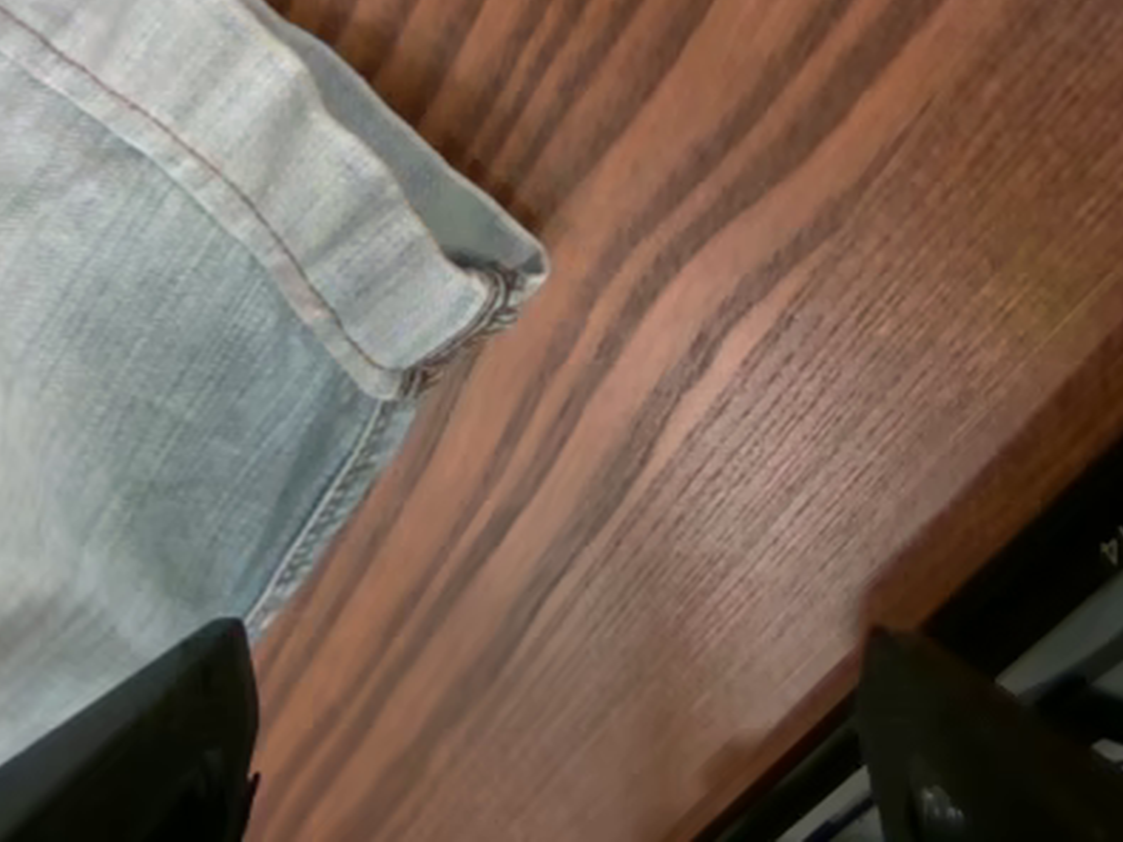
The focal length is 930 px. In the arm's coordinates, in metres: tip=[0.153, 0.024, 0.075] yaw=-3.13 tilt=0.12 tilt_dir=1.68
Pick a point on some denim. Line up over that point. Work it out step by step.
Denim: pixel (89, 268)
Spot straight below the gripper: (573, 260)
Gap right in the picture ~ -0.086 m
Gap up in the picture ~ 0.004 m
Picture right, in the arm's axes = (cos(yaw), sin(yaw)) = (cos(-3.13), sin(-3.13)) = (-1.000, -0.012)
Picture up, in the arm's axes = (-sin(yaw), cos(yaw)) = (0.012, -1.000)
Move = gap right * picture right + gap up * picture up = -0.086 * (-1.000, -0.012) + 0.004 * (0.012, -1.000) = (0.086, -0.003) m
Goal = tip + move = (0.153, 0.024) + (0.086, -0.003) = (0.239, 0.021) m
Distance to move = sqrt(0.086**2 + (-0.003)**2) = 0.086 m
Lined up already (within 0.02 m)? 0.086 >= 0.02, so no
